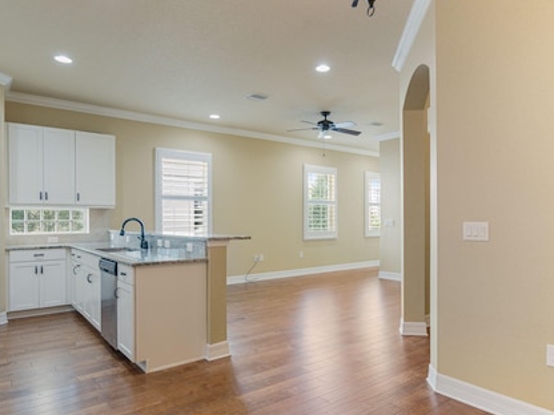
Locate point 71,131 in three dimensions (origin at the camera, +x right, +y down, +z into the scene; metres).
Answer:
(-2.74, -1.02, 5.38)

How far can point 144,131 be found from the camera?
20.6ft

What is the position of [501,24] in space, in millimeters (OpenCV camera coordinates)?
(1378, -1118, 2263)

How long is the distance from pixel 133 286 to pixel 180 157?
387 cm

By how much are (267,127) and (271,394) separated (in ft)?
17.0

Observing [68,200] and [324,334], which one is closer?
[324,334]

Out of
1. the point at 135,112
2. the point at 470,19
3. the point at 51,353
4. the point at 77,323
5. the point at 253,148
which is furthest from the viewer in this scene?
the point at 253,148

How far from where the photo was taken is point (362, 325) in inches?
167

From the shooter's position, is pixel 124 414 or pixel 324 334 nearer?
pixel 124 414

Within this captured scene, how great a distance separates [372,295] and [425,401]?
11.2ft

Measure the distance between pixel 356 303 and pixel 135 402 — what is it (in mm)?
3417

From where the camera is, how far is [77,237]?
18.4ft

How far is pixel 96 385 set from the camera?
2.86 m

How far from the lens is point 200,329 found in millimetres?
3337

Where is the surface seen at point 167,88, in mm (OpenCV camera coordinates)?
(-1370, -1501, 4988)

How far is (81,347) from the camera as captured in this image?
3.73 meters

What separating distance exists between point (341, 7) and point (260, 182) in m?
4.74

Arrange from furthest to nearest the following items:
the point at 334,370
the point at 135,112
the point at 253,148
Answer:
the point at 253,148, the point at 135,112, the point at 334,370

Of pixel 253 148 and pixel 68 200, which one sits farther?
pixel 253 148

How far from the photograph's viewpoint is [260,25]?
3301mm

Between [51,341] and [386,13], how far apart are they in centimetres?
438

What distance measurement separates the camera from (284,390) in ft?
8.76

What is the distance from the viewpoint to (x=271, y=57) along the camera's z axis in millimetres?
3939
